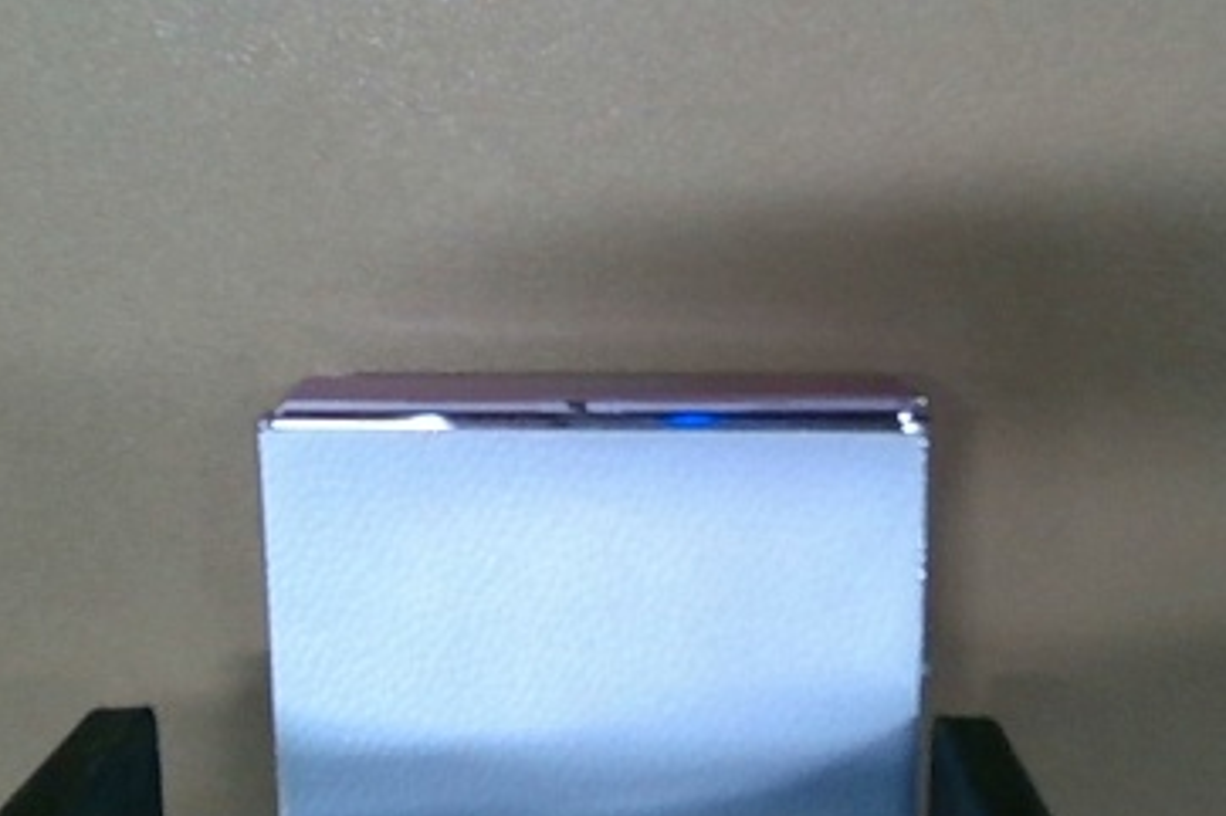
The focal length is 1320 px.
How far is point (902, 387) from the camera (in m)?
0.152
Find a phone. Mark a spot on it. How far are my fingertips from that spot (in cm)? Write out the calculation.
Where the fingertips would meet: at (559, 749), depth ≈ 16.4 cm
Phone: at (597, 726), depth ≈ 14.3 cm
Forward = object depth - fingertip depth = 14.3 - 16.4 = -2.1 cm
Right of the fingertips ≈ 0.6 cm
Down from the fingertips ≈ -1.0 cm
Distance = sqrt(forward^2 + right^2 + down^2) = sqrt((-2.1)^2 + 0.6^2 + (-1.0)^2) = 2.4 cm
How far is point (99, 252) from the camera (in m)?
0.167
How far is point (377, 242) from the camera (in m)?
0.162
